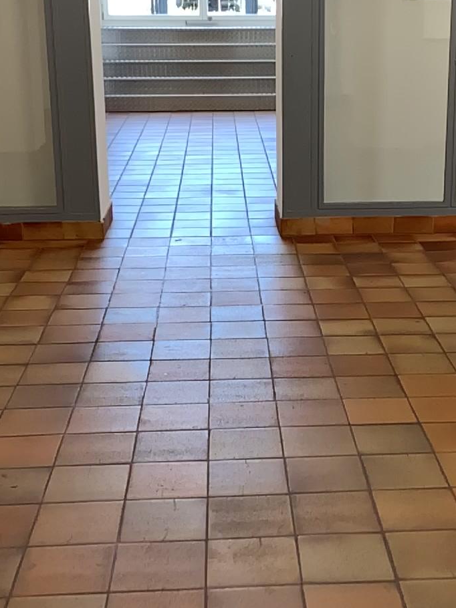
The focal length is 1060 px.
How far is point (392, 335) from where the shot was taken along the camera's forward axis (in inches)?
183

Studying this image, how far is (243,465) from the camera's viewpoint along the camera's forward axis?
3.49m

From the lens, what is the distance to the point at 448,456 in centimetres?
352

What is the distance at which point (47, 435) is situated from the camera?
3.73 m

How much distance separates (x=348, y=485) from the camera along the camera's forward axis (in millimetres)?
3346

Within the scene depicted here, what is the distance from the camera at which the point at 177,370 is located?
168 inches

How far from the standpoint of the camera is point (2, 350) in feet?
14.8

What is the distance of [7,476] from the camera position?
346cm
